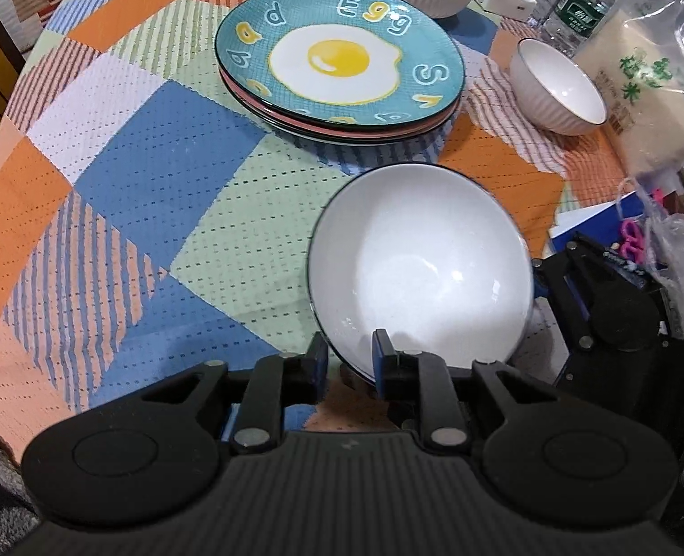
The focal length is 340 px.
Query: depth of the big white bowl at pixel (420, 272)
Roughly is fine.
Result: 186 millimeters
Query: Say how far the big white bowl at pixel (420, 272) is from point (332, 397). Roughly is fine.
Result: 88 millimeters
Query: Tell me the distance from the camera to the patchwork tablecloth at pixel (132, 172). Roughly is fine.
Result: 202 millimeters
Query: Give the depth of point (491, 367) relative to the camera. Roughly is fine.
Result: 92 millimeters
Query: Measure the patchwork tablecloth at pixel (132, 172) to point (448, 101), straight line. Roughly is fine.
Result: 233 millimeters
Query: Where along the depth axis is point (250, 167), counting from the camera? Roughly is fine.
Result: 220 millimeters
